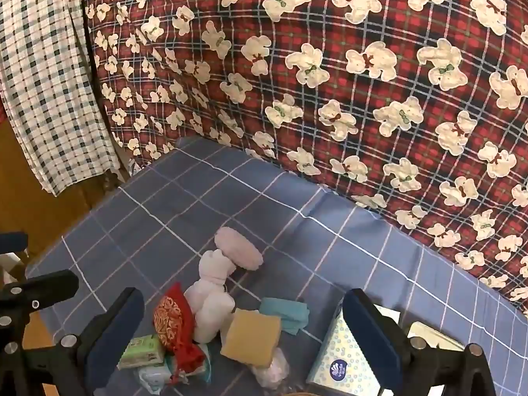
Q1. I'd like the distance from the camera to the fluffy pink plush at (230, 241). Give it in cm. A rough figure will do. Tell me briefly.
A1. The range from the camera to the fluffy pink plush at (230, 241) is 34 cm.

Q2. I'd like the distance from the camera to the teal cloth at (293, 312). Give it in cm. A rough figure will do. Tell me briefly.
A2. The range from the camera to the teal cloth at (293, 312) is 32 cm.

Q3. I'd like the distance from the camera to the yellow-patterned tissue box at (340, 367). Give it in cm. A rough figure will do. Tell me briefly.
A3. The range from the camera to the yellow-patterned tissue box at (340, 367) is 23 cm.

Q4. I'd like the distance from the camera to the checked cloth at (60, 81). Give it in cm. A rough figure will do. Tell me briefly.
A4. The range from the camera to the checked cloth at (60, 81) is 57 cm.

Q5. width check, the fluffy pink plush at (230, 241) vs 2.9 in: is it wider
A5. No

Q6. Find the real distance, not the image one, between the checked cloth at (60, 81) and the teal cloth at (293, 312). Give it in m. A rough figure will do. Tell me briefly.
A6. The distance from the checked cloth at (60, 81) to the teal cloth at (293, 312) is 1.00 m.

